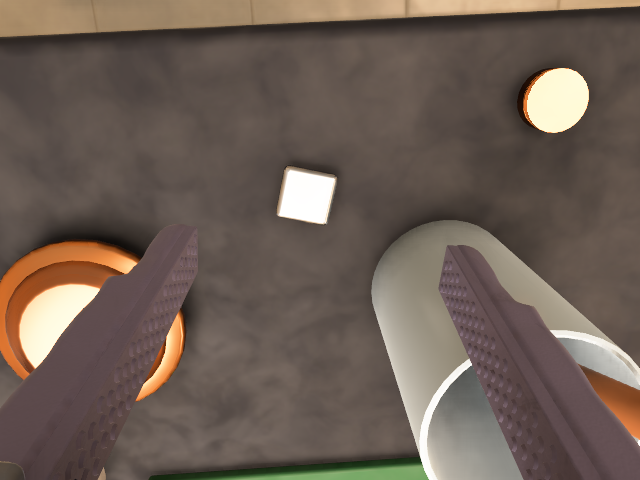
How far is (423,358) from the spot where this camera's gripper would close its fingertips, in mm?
82

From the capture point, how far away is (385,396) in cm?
37.1

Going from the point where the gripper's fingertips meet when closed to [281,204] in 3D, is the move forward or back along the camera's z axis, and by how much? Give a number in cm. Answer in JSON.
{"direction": "forward", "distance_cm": 14.3}

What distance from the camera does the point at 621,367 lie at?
21.2 centimetres

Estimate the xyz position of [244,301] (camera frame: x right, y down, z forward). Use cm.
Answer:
(-5.1, 4.1, 34.1)

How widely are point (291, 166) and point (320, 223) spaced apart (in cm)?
4.0

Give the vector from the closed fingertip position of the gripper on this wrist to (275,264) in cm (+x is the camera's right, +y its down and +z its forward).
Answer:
(-3.0, 1.0, 16.5)

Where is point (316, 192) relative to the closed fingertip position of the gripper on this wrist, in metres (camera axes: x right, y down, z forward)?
(-0.002, -0.035, 0.142)

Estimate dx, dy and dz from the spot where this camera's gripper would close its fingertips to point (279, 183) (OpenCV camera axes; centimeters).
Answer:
(-2.6, -4.1, 14.7)

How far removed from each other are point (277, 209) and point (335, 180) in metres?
0.04

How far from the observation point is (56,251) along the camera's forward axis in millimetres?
299

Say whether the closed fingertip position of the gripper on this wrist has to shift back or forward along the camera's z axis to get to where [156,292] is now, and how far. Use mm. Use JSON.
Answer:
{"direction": "back", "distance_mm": 45}

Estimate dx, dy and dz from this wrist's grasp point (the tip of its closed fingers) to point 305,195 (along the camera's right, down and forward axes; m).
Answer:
(-0.009, -0.033, 0.142)

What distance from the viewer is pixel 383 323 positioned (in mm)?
293

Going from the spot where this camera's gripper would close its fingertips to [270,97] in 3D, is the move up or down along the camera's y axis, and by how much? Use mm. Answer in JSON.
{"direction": "up", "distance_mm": 90}

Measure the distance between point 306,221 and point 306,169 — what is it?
0.107 feet

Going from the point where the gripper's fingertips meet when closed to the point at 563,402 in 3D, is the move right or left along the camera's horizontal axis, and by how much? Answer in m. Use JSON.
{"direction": "right", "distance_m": 0.046}

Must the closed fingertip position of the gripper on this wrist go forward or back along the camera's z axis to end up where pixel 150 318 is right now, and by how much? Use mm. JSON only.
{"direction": "back", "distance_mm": 50}

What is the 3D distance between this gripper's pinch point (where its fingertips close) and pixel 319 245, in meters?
0.16

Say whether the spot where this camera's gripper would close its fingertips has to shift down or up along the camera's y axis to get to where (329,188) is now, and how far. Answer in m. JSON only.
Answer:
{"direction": "up", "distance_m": 0.037}
